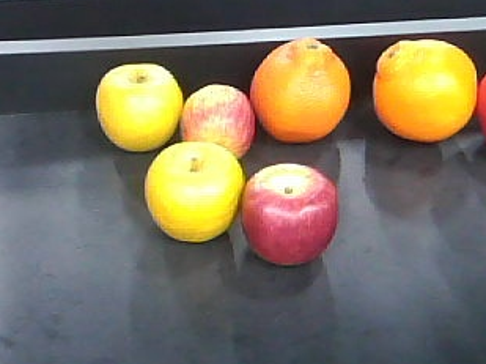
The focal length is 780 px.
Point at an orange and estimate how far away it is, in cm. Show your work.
Position in the image: (299, 93)
Endpoints: (264, 127), (337, 55)
Size in the image = sqrt((337 - 264)**2 + (127 - 55)**2) = 103 px
Actual size ~ 9.0 cm
Distance = focal length * actual size / size in the image = 780 * 9.0 / 103 = 68.2 cm
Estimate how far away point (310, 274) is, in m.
0.626
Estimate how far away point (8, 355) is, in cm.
56.6
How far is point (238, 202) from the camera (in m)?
0.631
